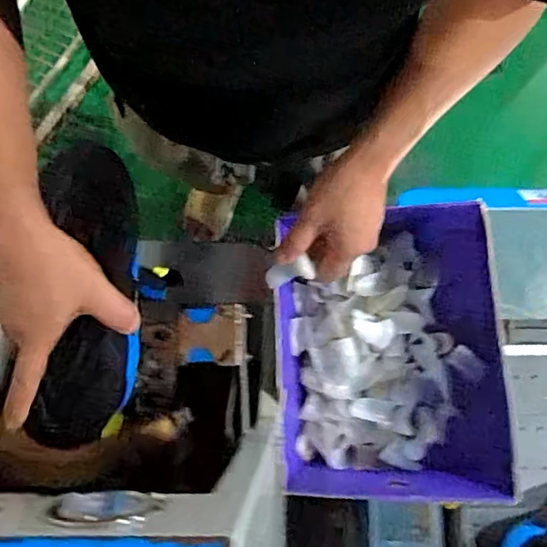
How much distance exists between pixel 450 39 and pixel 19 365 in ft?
1.469

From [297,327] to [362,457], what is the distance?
0.577ft

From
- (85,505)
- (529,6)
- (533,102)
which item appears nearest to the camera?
(85,505)

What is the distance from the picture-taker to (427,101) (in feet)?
1.426

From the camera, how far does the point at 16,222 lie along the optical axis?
1.361 feet

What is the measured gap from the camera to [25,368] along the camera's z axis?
45.2 centimetres

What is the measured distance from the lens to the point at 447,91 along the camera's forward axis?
0.430 meters

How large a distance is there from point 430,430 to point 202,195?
42.2cm

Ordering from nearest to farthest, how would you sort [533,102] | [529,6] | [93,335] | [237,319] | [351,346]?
[529,6] < [93,335] < [237,319] < [351,346] < [533,102]

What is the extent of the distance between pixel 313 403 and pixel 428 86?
1.416 ft

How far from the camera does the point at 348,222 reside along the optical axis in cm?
47.4

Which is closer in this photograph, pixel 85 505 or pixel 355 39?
pixel 85 505

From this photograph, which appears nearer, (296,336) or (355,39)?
(355,39)

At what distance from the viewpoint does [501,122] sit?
5.046ft

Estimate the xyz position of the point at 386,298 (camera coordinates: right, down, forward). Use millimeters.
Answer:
(146, 30, 665)

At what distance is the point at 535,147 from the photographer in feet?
4.952

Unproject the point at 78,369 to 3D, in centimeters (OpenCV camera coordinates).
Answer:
(-16.5, 7.9, 47.5)

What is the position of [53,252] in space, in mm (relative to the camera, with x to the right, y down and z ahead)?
(-173, -19, 429)

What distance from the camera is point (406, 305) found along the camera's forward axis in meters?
0.687

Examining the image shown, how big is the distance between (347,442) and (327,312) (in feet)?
0.533

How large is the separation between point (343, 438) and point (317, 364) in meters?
0.096

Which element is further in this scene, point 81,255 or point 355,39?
point 355,39

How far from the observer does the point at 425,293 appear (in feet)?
2.259
